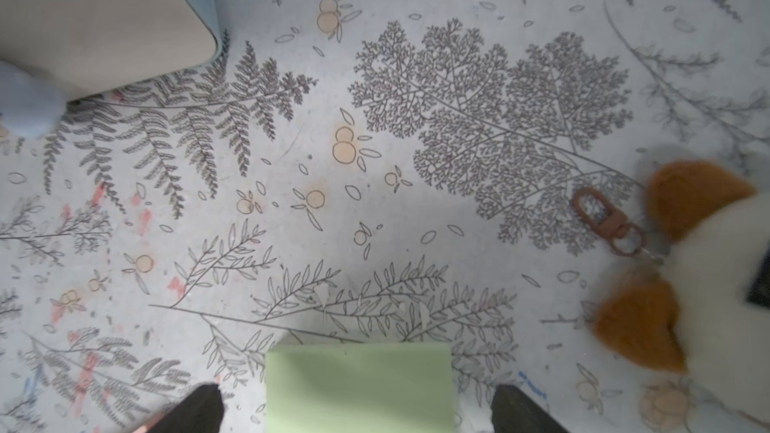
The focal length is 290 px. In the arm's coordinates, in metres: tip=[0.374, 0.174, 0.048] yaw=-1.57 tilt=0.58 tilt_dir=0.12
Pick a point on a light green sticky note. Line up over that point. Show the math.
Light green sticky note: pixel (362, 428)
Where the gripper would land: (361, 381)
Error right in the image ≈ 0.000 m
Error up in the image ≈ -0.016 m
Image right, in the arm's axes = (cos(yaw), sin(yaw)) = (cos(-1.57), sin(-1.57)) = (0.001, -1.000)
Image up, in the arm's axes = (-sin(yaw), cos(yaw)) = (1.000, 0.001)
Move = error right × image right + error up × image up = 0.000 × (0.001, -1.000) + (-0.016) × (1.000, 0.001) = (-0.016, 0.000) m
Goal = tip + move = (0.374, 0.174) + (-0.016, 0.000) = (0.358, 0.174) m
Length of the move = √((-0.016)² + 0.000²) = 0.016 m
Lined up before moving (within 0.02 m)? 0.016 < 0.02, so yes
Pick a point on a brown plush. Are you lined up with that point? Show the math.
Brown plush: pixel (691, 189)
Where the gripper would land: (361, 381)
Error right in the image ≈ 0.120 m
Error up in the image ≈ 0.068 m
Image right, in the arm's axes = (cos(yaw), sin(yaw)) = (cos(-1.57), sin(-1.57)) = (0.001, -1.000)
Image up, in the arm's axes = (-sin(yaw), cos(yaw)) = (1.000, 0.001)
Move = error right × image right + error up × image up = 0.120 × (0.001, -1.000) + 0.068 × (1.000, 0.001) = (0.068, -0.120) m
Goal = tip + move = (0.374, 0.174) + (0.068, -0.120) = (0.442, 0.054) m
Length of the move = √(0.068² + (-0.120)²) = 0.138 m
Lined up (within 0.02 m)? 0.138 ≥ 0.02, so no
